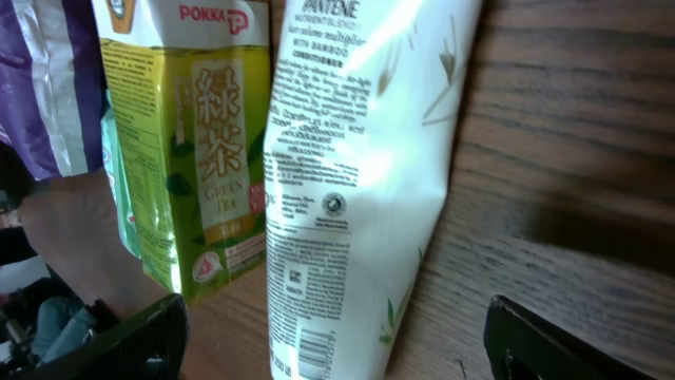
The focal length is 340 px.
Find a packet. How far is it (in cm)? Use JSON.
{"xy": [371, 72], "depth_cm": 9.9}
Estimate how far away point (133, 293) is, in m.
0.398
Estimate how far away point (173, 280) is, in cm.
15.2
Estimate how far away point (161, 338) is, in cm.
8.2
